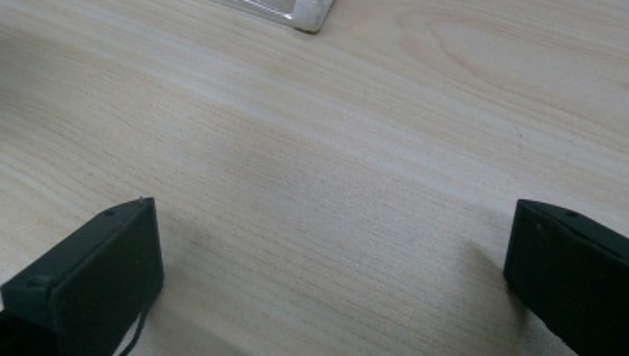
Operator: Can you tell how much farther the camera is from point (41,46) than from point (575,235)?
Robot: About 6.6 cm
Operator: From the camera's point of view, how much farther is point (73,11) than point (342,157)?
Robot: About 2.9 cm
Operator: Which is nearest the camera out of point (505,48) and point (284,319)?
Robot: Point (284,319)
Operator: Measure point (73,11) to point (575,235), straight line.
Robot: About 18.0 cm
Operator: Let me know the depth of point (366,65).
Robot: About 13.5 cm
